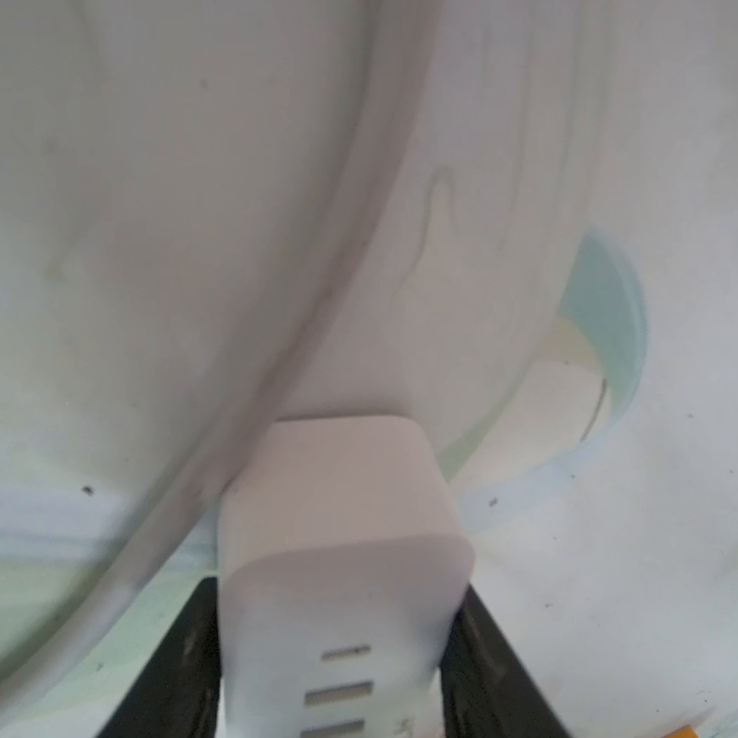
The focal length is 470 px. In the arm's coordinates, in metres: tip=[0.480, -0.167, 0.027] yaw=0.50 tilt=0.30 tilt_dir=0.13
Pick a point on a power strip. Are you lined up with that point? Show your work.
Power strip: at (332, 513)
Spot straight below the gripper: (334, 605)
Offset right in the image ≈ -0.002 m
Offset up in the image ≈ 0.034 m
Image right, in the arm's axes = (cos(yaw), sin(yaw)) = (cos(0.50), sin(0.50)) = (0.878, 0.479)
Image up, in the arm's axes = (-sin(yaw), cos(yaw)) = (-0.479, 0.878)
Move = offset right × image right + offset up × image up = -0.002 × (0.878, 0.479) + 0.034 × (-0.479, 0.878) = (-0.018, 0.029) m
Goal = tip + move = (0.480, -0.167) + (-0.018, 0.029) = (0.462, -0.138) m
Length of the move = √((-0.018)² + 0.029²) = 0.034 m
Lined up (within 0.02 m)? 0.034 ≥ 0.02, so no
